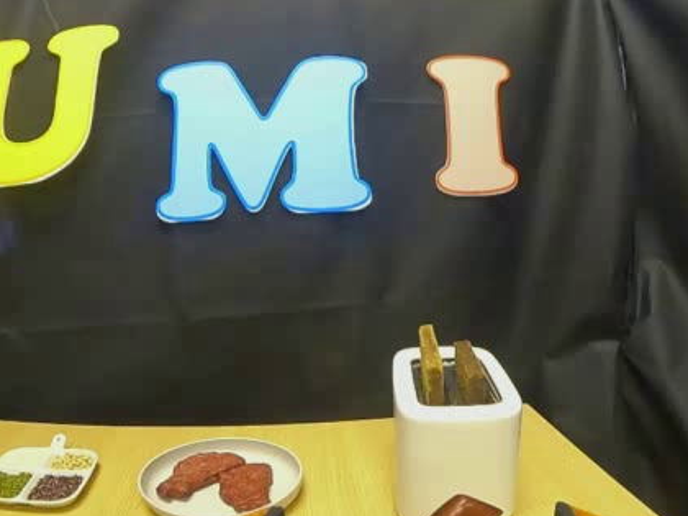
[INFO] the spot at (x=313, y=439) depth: 0.72 metres
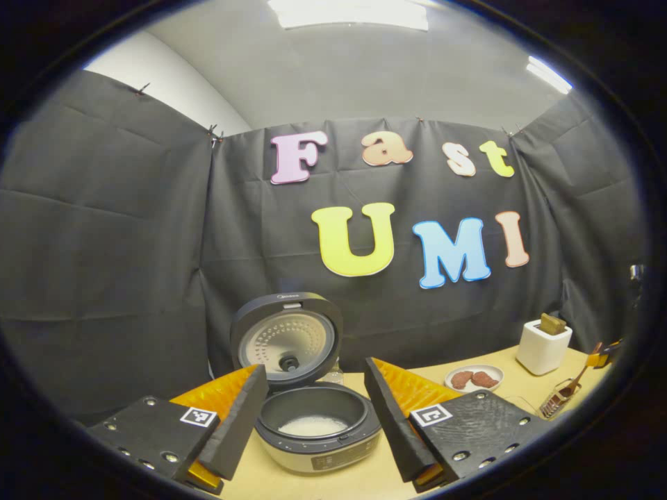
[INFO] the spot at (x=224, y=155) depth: 1.07 metres
